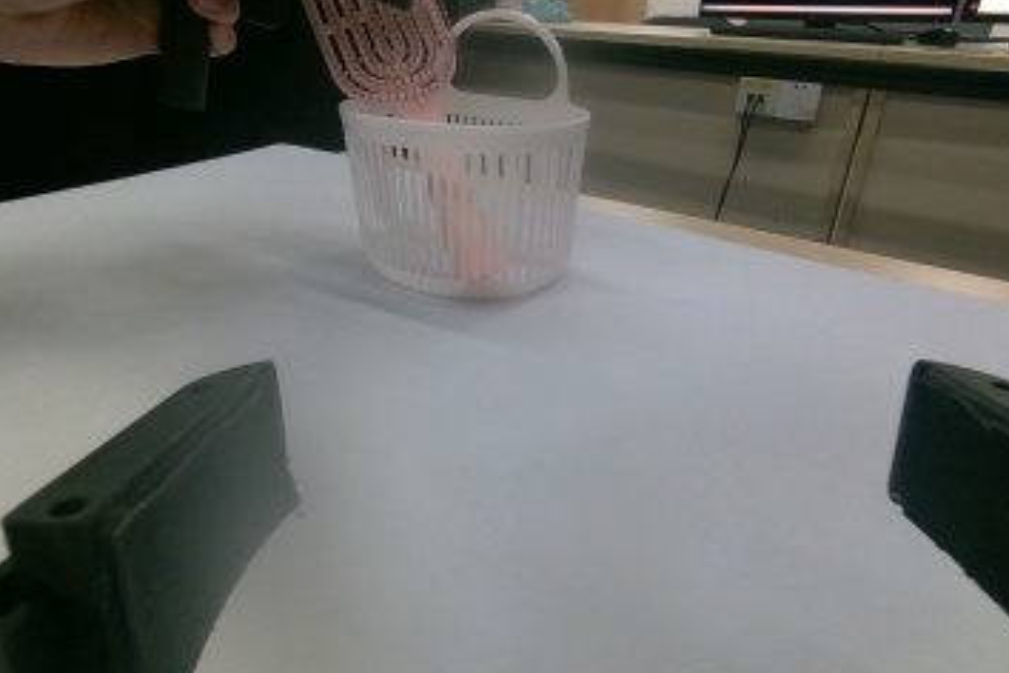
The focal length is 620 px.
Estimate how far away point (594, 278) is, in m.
0.371
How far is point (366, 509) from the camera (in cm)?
20.7
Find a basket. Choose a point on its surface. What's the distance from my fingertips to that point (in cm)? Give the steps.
Where the fingertips would meet: at (580, 374), depth ≈ 11.2 cm
Basket: at (463, 198), depth ≈ 30.7 cm
Ahead = object depth − fingertip depth = 30.7 − 11.2 = 19.5 cm
Right of the fingertips ≈ -4.3 cm
Down from the fingertips ≈ -7.6 cm
Total distance = √(ahead² + right² + down²) = √(19.5² + (-4.3)² + (-7.6)²) = 21.4 cm
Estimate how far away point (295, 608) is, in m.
0.173
